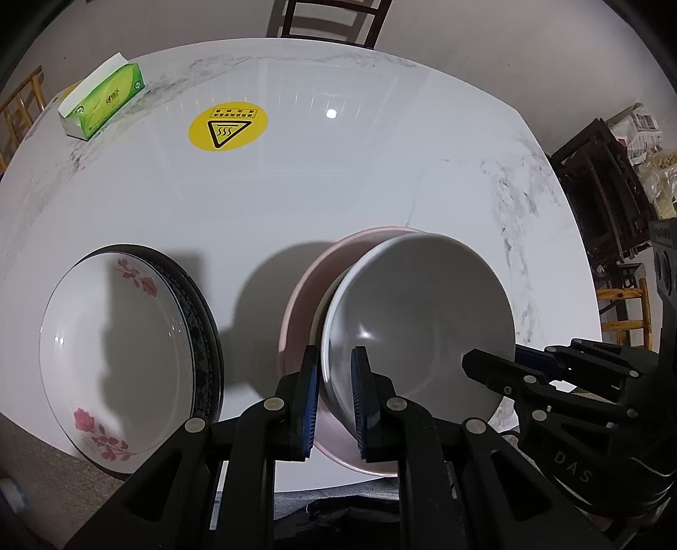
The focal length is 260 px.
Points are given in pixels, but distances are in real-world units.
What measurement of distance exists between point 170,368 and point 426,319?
19.5 cm

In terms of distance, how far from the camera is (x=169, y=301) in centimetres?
15.3

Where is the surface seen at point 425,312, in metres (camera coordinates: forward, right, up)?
(0.168, 0.059, -0.017)

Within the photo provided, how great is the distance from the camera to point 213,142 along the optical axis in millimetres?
237

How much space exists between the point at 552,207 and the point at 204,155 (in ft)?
1.95

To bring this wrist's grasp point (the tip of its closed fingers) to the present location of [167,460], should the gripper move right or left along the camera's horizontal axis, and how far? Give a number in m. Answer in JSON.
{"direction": "left", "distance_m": 0.047}

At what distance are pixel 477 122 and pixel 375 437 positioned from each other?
0.55 m

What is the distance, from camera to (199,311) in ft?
0.55

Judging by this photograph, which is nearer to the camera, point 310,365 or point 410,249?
point 310,365

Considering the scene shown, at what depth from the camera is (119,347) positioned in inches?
6.27

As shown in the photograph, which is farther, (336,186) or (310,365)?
(336,186)

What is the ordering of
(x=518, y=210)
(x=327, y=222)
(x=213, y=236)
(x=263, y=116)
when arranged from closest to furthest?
(x=213, y=236) < (x=327, y=222) < (x=263, y=116) < (x=518, y=210)

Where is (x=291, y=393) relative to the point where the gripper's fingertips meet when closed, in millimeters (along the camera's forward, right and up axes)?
(-42, -16, -4)

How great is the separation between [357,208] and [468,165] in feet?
0.70

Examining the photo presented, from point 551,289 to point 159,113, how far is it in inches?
24.73

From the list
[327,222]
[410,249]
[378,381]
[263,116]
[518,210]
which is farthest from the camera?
[518,210]

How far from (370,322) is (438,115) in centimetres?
39.2

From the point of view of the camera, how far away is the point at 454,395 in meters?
0.14

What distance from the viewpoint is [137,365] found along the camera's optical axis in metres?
0.16

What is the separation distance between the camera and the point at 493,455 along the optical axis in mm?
53

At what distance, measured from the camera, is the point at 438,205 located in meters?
0.28

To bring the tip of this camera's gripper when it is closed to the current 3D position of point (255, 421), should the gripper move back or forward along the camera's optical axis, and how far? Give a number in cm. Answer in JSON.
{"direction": "back", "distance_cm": 6.1}

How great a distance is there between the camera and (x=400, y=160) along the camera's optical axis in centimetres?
28.6

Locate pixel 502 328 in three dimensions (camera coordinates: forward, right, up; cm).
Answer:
(13.1, 9.8, -2.5)

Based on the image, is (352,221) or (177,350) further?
(352,221)

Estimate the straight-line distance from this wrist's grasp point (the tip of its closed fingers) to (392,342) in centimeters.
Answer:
5.3

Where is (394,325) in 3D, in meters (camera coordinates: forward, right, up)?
(0.169, 0.038, -0.026)
